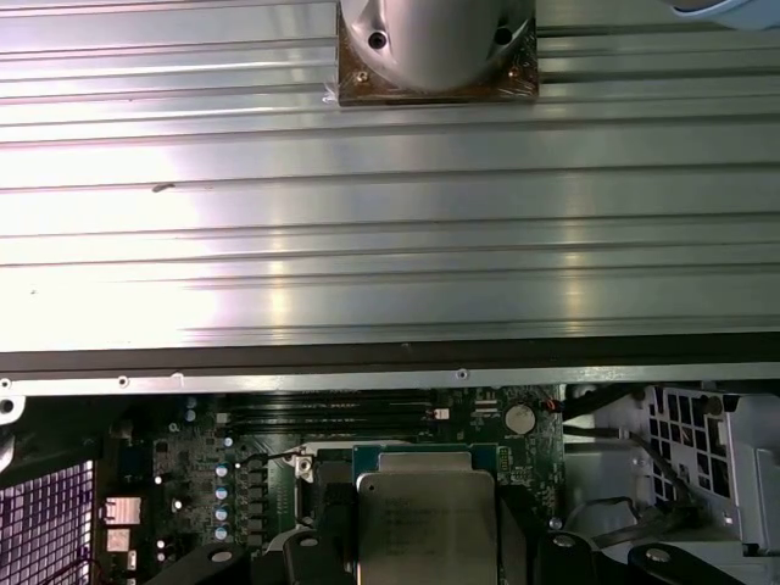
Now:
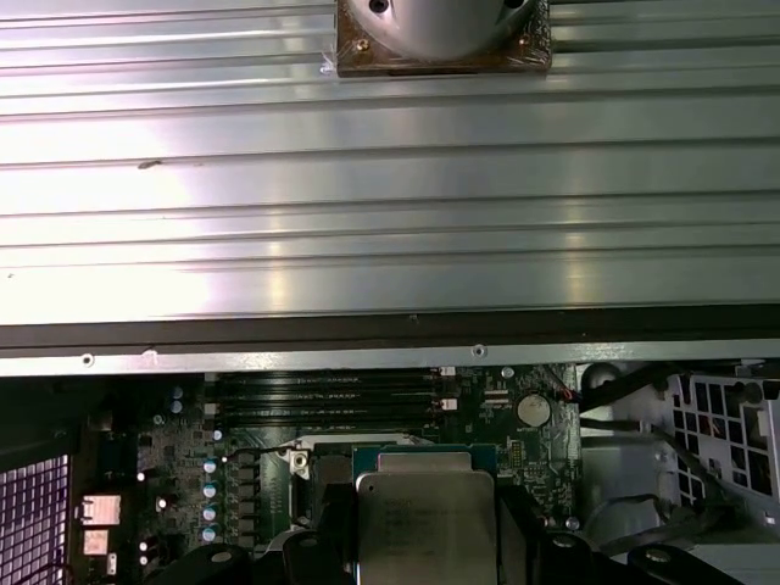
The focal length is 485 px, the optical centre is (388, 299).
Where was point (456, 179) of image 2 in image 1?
[449, 203]
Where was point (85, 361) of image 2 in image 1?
[121, 382]
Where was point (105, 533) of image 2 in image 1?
[126, 532]
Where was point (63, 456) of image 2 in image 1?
[88, 461]
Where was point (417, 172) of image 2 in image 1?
[413, 196]
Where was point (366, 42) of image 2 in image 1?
[365, 74]
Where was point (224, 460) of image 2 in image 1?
[237, 466]
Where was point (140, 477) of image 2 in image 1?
[158, 480]
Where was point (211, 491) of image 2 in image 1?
[223, 493]
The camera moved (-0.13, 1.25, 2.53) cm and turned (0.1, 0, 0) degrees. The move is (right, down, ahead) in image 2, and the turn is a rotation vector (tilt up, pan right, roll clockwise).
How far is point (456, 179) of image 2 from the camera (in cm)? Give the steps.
In image 1: (449, 203)
Lens distortion: small
Corrected for the turn = (449, 203) rotated by (-0.1, 0, 0) degrees = (449, 204)
Parallax in y = 204 - 179 = 25 px
Pixels from centre = 204 - 299 = -95 px
Depth = (focal length · move down - pixels from centre · move ahead) / parallax = (485 · 1.25 - (-95) · 2.53) / 25 = (606.25 - (-240.35)) / 25 = 846.6 / 25 = 33.9 cm
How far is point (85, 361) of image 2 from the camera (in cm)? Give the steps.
In image 1: (121, 382)
Lens distortion: small
Corrected for the turn = (121, 382) rotated by (-0.1, 0, 0) degrees = (121, 383)
Parallax in x = 121 - 85 = 36 px
Pixels from centre = 121 - 388 = -267 px
Depth = (focal length · move right - pixels from centre · move ahead) / parallax = (485 · (-0.13) - (-267) · 2.53) / 36 = (-63.05 - (-675.51)) / 36 = 612.46 / 36 = 17.0 cm
